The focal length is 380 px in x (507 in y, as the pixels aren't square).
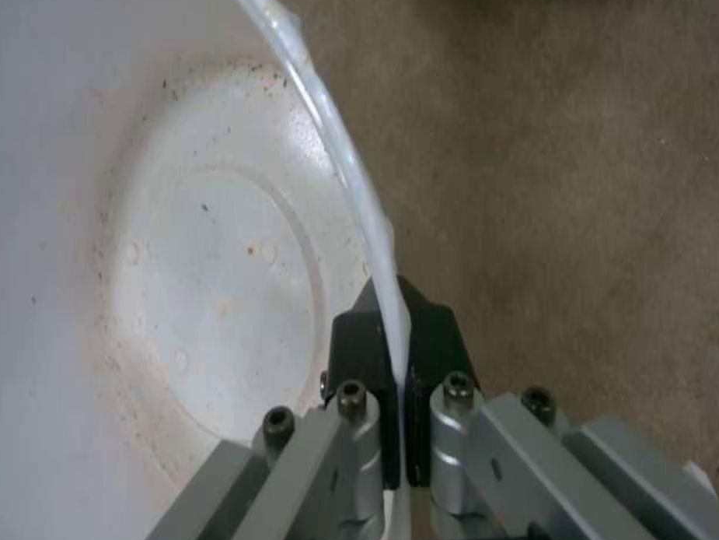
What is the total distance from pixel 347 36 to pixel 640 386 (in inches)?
27.12

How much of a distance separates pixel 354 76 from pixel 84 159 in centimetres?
60.0

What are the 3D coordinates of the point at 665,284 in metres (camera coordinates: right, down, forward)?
(0.479, 0.017, 0.590)

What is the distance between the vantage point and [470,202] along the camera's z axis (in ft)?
2.226

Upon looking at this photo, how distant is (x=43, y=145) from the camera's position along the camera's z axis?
177 millimetres

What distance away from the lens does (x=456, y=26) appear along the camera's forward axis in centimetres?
64.5

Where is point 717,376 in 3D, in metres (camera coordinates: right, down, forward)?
(0.552, 0.123, 0.584)

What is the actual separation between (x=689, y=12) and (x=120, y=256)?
0.734 meters

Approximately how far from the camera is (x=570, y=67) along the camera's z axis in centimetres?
59.5

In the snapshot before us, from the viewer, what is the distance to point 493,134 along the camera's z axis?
2.130ft

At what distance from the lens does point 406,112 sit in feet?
2.286

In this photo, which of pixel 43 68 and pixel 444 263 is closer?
pixel 43 68

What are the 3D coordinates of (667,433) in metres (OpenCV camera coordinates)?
(0.504, 0.201, 0.618)

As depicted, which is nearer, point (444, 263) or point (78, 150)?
point (78, 150)

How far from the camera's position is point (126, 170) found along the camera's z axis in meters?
0.193

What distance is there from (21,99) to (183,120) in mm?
68

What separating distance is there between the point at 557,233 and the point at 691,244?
18.2 centimetres

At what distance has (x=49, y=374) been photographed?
19.8cm

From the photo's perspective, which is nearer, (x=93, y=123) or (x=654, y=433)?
(x=93, y=123)

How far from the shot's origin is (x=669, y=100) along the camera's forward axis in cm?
55.7

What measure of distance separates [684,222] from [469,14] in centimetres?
41.2
